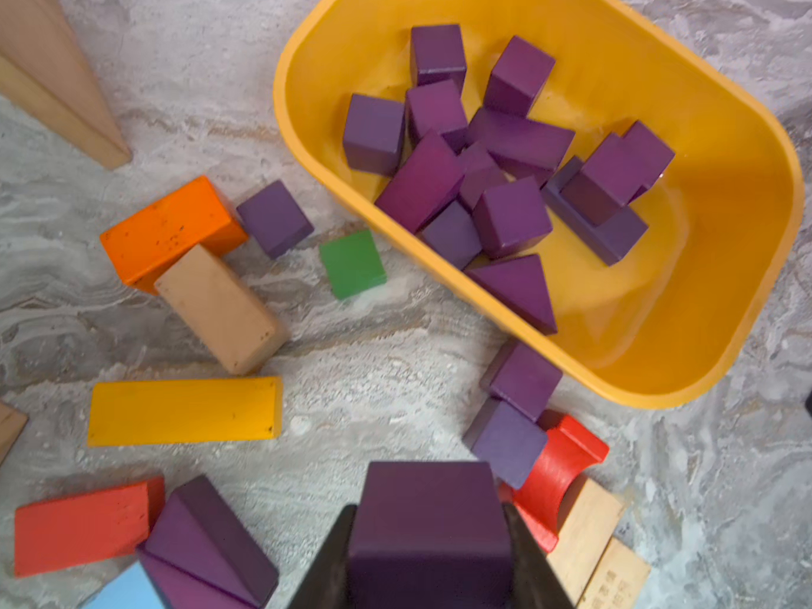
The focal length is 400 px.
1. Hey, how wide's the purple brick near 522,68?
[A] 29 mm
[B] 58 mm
A
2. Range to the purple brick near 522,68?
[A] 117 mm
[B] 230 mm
B
